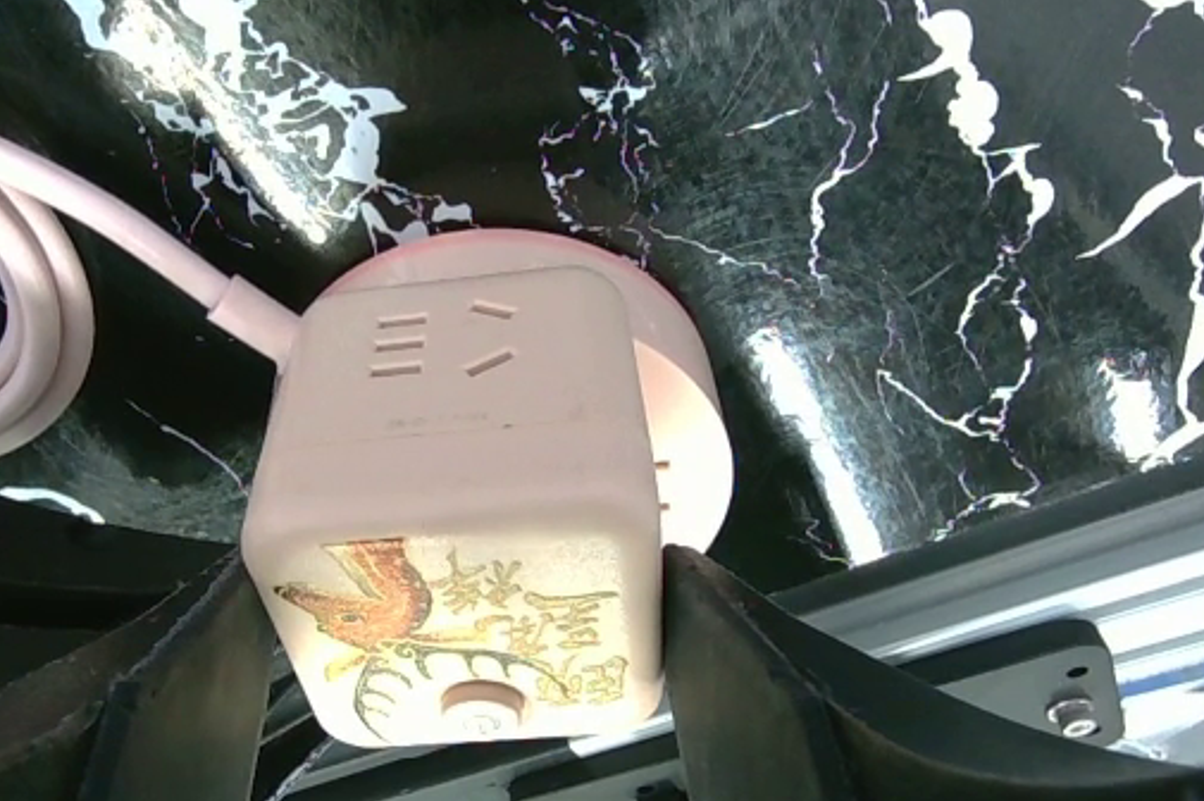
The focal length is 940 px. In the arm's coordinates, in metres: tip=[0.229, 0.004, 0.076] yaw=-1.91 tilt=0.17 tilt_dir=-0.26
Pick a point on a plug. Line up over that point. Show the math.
Plug: pixel (454, 539)
Where the gripper would land: (465, 565)
Gap right in the picture ≈ -0.001 m
Gap up in the picture ≈ 0.026 m
Picture right, in the arm's axes = (cos(yaw), sin(yaw)) = (cos(-1.91), sin(-1.91)) = (-0.333, -0.943)
Picture up, in the arm's axes = (-sin(yaw), cos(yaw)) = (0.943, -0.333)
Move = gap right × picture right + gap up × picture up = -0.001 × (-0.333, -0.943) + 0.026 × (0.943, -0.333) = (0.025, -0.008) m
Target = tip + move = (0.229, 0.004) + (0.025, -0.008) = (0.254, -0.004) m
Length of the move = √(0.025² + (-0.008)²) = 0.026 m
Lined up before the move (within 0.02 m)? 0.026 ≥ 0.02, so no
